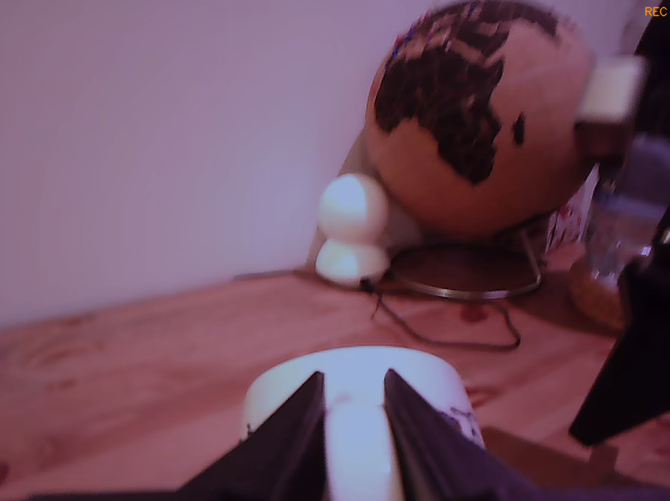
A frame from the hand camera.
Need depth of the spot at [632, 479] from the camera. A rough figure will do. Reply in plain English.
From the lens, the spot at [632, 479] is about 0.30 m away.
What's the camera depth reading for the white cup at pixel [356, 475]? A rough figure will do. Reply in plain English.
The white cup at pixel [356, 475] sits 0.10 m from the camera.
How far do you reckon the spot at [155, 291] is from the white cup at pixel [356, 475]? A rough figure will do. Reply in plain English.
distance from the spot at [155, 291] to the white cup at pixel [356, 475] is roughly 0.49 m
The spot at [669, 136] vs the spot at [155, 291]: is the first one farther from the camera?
no
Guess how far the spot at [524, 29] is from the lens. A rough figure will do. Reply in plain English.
In this image, the depth of the spot at [524, 29] is roughly 0.48 m.
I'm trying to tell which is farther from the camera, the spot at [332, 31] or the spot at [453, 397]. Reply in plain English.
Ranking the spot at [332, 31] and the spot at [453, 397] by depth, the farther comes out as the spot at [332, 31].
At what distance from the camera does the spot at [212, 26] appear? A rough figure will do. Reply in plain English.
Measured from the camera, the spot at [212, 26] is 0.51 m away.
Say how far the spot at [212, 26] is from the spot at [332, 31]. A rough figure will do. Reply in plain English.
The straight-line distance between the spot at [212, 26] and the spot at [332, 31] is 0.13 m.
